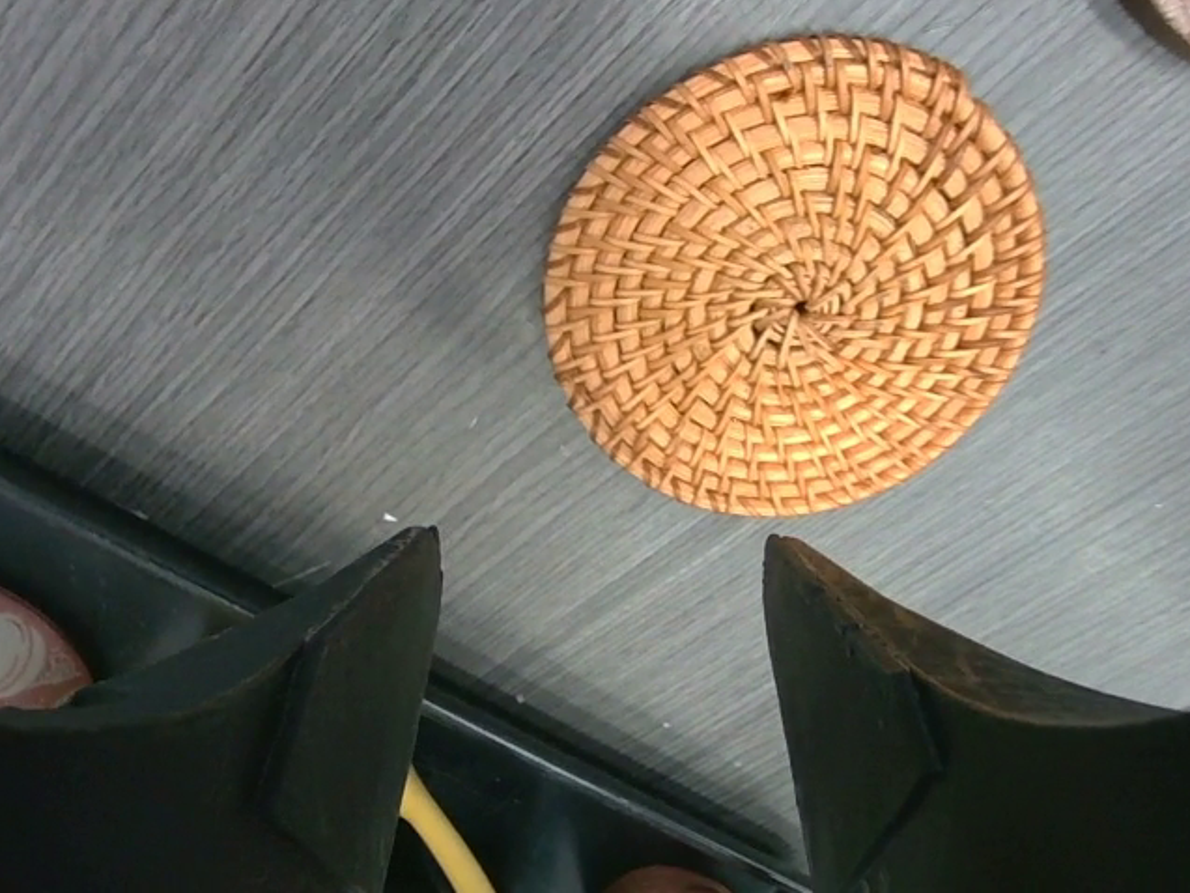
For my lab report, what is the width of the woven coaster at x=796, y=253 (centimeters)?
10.5cm

Tell me the distance between the camera and the woven coaster at x=796, y=253. Answer in centimeters.
17.0cm

